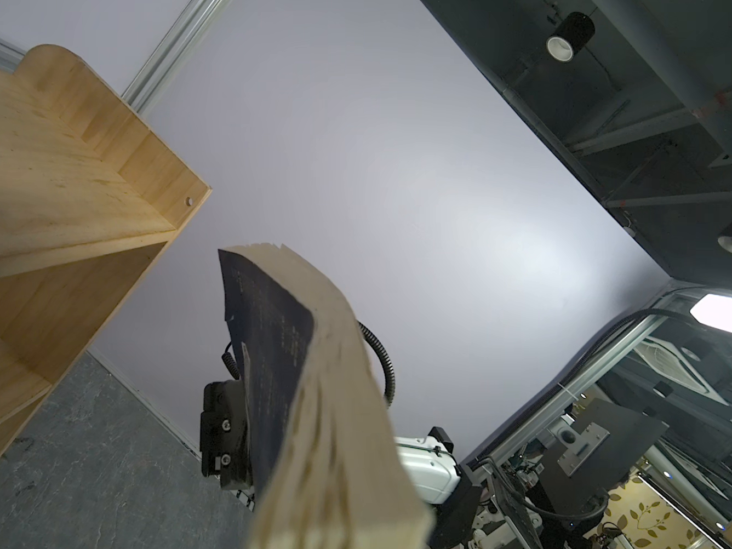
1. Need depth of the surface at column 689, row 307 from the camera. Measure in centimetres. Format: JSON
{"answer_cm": 76.7}
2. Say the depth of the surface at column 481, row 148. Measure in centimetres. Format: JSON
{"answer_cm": 78.9}
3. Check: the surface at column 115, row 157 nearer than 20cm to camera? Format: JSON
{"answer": false}
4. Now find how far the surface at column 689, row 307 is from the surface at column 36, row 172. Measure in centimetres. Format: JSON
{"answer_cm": 98.3}
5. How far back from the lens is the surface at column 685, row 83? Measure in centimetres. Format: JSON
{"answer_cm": 202.3}
